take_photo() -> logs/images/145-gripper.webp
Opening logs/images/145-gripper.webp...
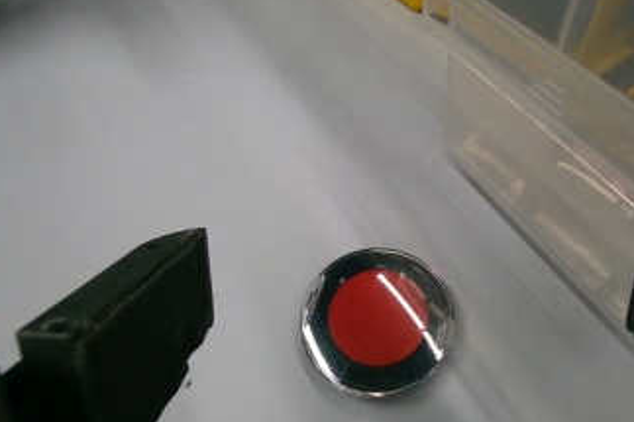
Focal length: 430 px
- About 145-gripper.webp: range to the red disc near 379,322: 17.3 centimetres
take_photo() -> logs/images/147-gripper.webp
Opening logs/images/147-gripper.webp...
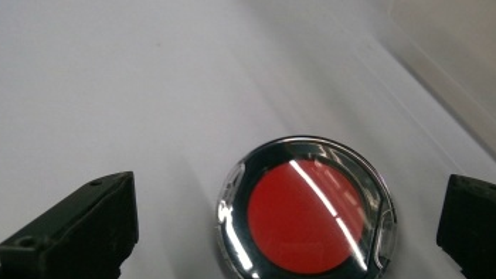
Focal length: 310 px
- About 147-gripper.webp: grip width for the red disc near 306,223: 4.1 centimetres
